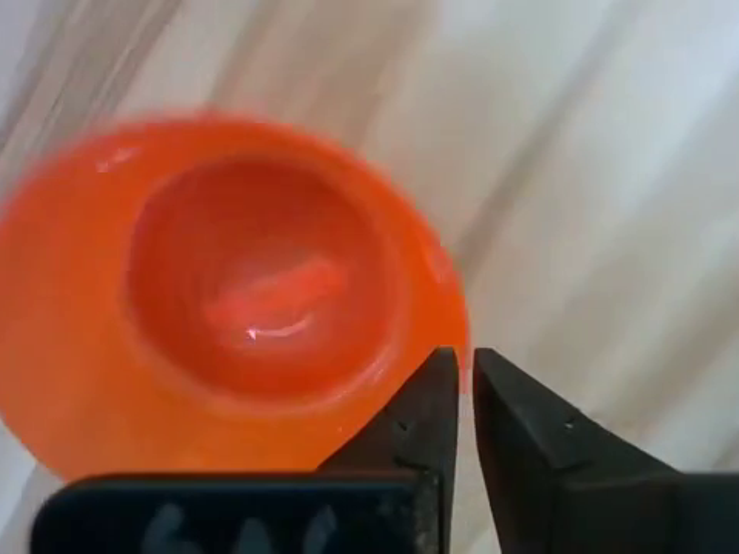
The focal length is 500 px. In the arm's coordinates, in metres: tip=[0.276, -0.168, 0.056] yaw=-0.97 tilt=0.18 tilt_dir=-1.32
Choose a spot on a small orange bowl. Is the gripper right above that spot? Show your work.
Small orange bowl: at (217, 293)
Spot straight below the gripper: (418, 261)
Error right in the picture ≈ -0.067 m
Error up in the picture ≈ -0.005 m
Picture right, in the arm's axes = (cos(yaw), sin(yaw)) = (cos(-0.97), sin(-0.97)) = (0.565, -0.825)
Picture up, in the arm's axes = (-sin(yaw), cos(yaw)) = (0.825, 0.565)
Move = error right × picture right + error up × picture up = -0.067 × (0.565, -0.825) + (-0.005) × (0.825, 0.565) = (-0.042, 0.052) m
Target = tip + move = (0.276, -0.168) + (-0.042, 0.052) = (0.234, -0.116) m
Length of the move = √((-0.042)² + 0.052²) = 0.067 m
Lined up (within 0.02 m)? 0.067 ≥ 0.02, so no
